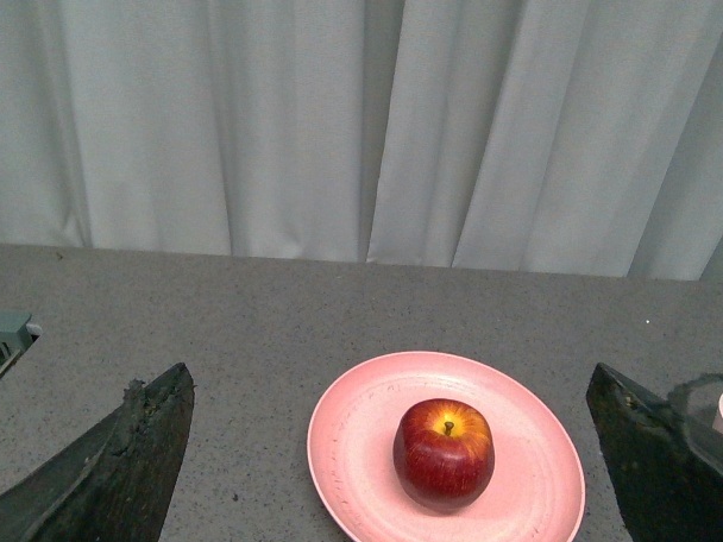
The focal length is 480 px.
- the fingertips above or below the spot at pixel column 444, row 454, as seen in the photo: above
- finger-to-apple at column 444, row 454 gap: 261 millimeters
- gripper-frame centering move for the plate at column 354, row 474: 1 millimeter to the right, 263 millimeters down
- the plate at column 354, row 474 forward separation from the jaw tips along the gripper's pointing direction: 188 millimeters
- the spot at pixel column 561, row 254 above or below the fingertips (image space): above
